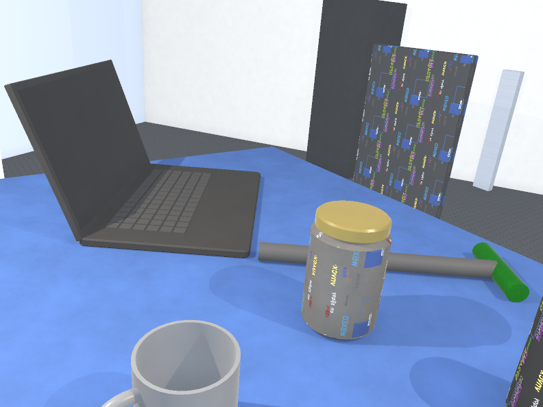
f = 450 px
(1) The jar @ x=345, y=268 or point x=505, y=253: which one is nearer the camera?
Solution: the jar @ x=345, y=268
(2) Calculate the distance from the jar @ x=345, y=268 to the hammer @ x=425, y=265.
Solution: ~0.209 m
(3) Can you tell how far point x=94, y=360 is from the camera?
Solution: ~0.412 m
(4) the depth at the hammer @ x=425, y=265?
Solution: ~0.589 m
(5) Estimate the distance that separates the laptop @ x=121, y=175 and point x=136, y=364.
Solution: ~0.501 m
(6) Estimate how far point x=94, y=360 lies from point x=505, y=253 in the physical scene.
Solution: ~0.582 m
